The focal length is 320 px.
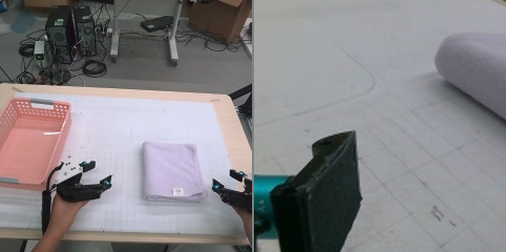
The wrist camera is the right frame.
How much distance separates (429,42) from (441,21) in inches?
3.06

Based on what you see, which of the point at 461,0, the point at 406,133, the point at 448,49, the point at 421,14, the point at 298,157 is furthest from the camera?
the point at 461,0

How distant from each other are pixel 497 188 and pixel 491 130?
0.06 meters

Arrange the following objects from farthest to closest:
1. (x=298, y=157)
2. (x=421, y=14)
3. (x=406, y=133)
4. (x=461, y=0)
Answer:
(x=461, y=0) → (x=421, y=14) → (x=406, y=133) → (x=298, y=157)

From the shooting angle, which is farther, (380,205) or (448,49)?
(448,49)

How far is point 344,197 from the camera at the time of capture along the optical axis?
0.276 feet

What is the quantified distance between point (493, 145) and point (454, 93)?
6.7 cm

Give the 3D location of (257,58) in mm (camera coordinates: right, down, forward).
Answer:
(-95, -53, 278)

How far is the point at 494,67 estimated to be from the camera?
22.7 centimetres

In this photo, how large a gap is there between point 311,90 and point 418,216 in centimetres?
13.1

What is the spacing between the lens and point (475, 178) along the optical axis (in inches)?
7.43

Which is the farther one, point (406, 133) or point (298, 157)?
point (406, 133)

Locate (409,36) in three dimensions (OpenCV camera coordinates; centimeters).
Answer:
(3.3, -9.6, 35.2)

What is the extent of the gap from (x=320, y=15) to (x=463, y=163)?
0.819ft

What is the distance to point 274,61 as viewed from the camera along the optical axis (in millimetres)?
277

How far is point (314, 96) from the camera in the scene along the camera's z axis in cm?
24.3

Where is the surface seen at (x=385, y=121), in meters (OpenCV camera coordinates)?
(0.005, -0.003, 0.226)

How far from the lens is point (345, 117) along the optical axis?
0.742 feet

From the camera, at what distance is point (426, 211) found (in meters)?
0.17

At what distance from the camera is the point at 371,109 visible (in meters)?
0.24

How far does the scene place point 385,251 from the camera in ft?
0.48

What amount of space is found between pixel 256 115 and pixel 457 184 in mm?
133

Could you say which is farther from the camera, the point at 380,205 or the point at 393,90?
the point at 393,90
